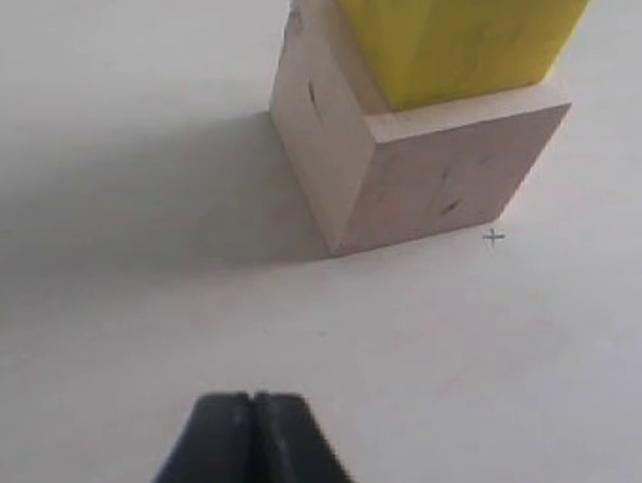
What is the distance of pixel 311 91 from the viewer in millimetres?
360

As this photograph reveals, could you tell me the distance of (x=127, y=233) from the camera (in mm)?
366

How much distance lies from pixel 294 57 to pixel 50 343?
145mm

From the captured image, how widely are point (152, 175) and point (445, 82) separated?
132 mm

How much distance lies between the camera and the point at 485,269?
39.1 cm

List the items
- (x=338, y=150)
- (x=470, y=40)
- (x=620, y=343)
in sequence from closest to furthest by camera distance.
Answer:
(x=470, y=40) < (x=338, y=150) < (x=620, y=343)

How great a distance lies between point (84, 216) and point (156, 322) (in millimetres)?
55

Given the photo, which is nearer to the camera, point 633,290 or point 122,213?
point 122,213

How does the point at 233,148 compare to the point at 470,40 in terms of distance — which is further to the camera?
the point at 233,148

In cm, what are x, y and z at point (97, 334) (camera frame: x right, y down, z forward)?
(-8.3, 3.4, 34.1)

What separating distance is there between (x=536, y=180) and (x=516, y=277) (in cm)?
5.4

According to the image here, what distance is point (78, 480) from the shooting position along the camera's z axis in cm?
31.2

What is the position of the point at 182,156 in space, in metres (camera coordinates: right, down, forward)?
(-0.059, -0.036, 0.392)

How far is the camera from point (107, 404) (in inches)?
12.89

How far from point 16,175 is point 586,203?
245 mm

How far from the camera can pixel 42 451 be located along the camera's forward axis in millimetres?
314

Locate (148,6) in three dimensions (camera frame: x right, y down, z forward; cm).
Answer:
(-8.2, -11.1, 43.4)

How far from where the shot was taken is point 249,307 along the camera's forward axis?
360mm

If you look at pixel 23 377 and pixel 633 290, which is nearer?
pixel 23 377

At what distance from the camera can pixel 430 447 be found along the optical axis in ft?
1.128

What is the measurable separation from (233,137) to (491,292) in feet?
0.415

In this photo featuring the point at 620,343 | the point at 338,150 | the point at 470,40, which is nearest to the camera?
the point at 470,40

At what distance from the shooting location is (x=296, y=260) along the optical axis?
37.6cm
